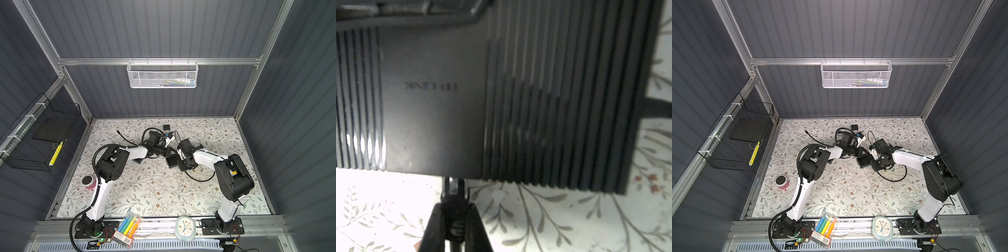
Prompt: Distance of the plug at (x=455, y=189) from the lens?
Response: 8.8 cm

Prompt: How far back from the lens is the switch at (x=435, y=100)?
Response: 6.3 cm

Prompt: The point at (x=596, y=195) is how far from the camera?
Response: 11.2 cm

Prompt: How far does the point at (x=458, y=156) lie from the point of view of this shot?
Response: 6.9 cm

Prompt: From this vantage point, how far off is the point at (x=428, y=139)?
Response: 6.6 cm

Prompt: The point at (x=539, y=122) closer than the point at (x=542, y=249)? (Y/N)
Response: Y

